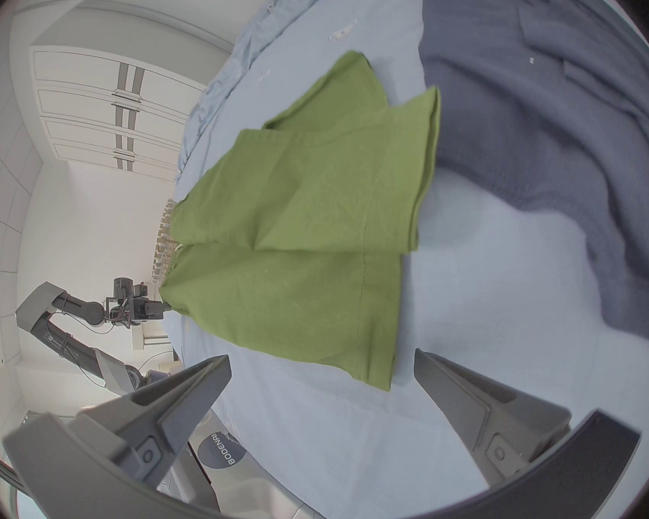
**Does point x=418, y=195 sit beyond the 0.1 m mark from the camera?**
no

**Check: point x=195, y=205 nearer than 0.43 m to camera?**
yes

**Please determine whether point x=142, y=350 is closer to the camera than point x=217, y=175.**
no

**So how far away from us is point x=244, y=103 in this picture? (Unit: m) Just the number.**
0.355

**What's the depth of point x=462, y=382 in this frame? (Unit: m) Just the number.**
0.053

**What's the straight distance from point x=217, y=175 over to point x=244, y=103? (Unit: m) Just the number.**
0.300

